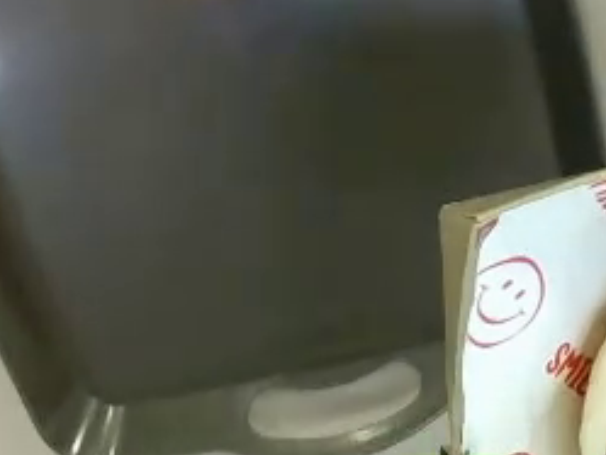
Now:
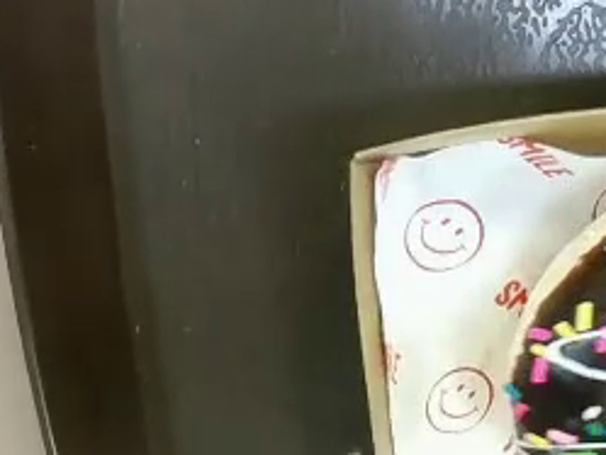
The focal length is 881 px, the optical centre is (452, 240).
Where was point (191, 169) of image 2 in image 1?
[14, 128]
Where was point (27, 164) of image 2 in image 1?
out of view
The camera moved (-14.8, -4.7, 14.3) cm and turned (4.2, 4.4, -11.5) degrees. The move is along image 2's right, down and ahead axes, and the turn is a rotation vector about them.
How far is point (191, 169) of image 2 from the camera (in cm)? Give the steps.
In image 1: (14, 128)
Lens distortion: too large to triangulate
Depth by eye ≈ 20.1 cm
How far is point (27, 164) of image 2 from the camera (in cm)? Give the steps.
In image 1: out of view, so can't triangulate
Depth by eye ≈ 18.1 cm
